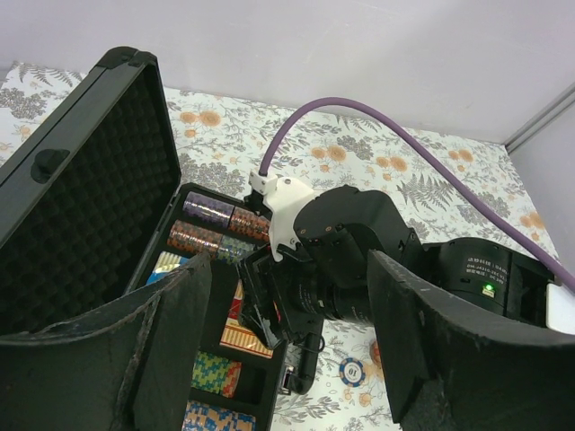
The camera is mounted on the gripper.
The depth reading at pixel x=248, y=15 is 22.8 inches.
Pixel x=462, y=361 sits 2.7 inches from the camera.
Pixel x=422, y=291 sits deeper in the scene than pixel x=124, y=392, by 1.0 inches.
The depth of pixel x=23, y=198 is 9.4 inches.
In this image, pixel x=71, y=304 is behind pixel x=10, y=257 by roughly 3.9 inches.
